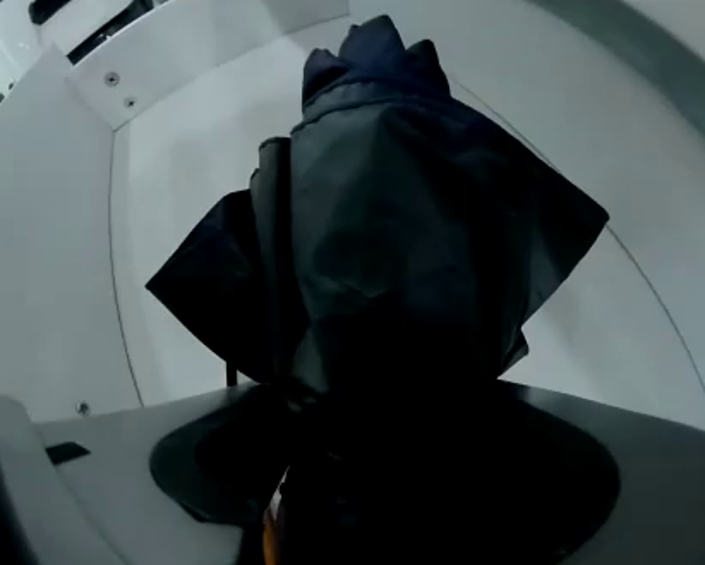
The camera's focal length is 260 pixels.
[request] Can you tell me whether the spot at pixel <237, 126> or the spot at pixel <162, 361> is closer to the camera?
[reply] spot at pixel <162, 361>
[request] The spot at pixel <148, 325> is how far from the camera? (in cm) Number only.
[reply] 25.1
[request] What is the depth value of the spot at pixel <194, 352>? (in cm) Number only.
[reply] 23.2
